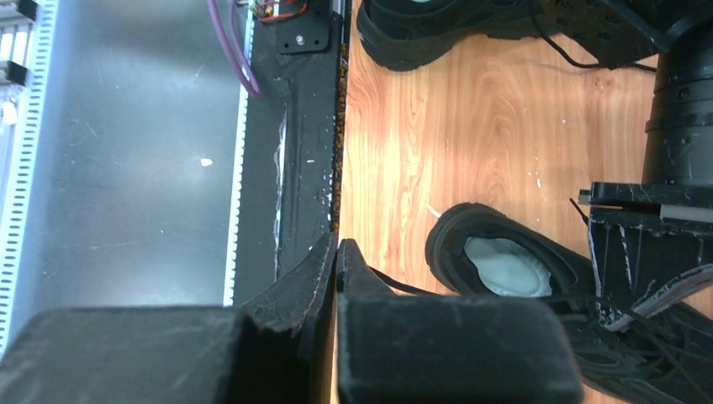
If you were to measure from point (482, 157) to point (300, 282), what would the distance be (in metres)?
0.338

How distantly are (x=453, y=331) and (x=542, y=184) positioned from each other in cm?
38.8

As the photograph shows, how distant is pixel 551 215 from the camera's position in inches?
14.36

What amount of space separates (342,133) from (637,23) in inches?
12.00

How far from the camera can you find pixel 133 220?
47.9 centimetres

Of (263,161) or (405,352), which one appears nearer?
(405,352)

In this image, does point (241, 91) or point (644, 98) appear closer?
point (644, 98)

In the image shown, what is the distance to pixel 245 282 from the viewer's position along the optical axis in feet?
1.405

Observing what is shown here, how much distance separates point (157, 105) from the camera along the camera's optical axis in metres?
0.495

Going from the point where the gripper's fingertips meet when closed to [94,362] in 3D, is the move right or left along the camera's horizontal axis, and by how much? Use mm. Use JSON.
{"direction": "left", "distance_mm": 16}

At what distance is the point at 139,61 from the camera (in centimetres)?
51.3

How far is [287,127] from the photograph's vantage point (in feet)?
1.458

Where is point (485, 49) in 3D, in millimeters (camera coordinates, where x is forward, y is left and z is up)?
(404, -149, 169)

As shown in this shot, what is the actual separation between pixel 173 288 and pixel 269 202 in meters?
0.166

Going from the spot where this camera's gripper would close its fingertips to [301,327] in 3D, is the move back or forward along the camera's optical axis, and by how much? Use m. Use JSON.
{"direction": "back", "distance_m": 0.093}

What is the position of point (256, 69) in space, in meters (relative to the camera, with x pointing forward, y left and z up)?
(0.464, 0.124, 0.168)

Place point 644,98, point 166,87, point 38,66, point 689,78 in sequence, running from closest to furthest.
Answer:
point 689,78 < point 644,98 < point 166,87 < point 38,66

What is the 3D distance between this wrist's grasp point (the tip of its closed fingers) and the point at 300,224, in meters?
0.282

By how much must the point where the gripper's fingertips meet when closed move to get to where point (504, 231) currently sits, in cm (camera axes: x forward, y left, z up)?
(13.8, -12.6, -0.7)

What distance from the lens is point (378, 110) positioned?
423 millimetres

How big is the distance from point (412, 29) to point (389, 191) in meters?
0.168

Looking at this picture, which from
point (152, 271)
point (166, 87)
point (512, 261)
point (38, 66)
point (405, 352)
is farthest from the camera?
point (38, 66)

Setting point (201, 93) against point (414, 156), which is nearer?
point (414, 156)

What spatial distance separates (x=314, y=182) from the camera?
42.8 cm

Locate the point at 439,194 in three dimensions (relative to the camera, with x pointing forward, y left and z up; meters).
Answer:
(0.394, -0.094, 0.006)

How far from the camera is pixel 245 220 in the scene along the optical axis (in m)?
0.439

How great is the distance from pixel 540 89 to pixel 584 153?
0.268ft
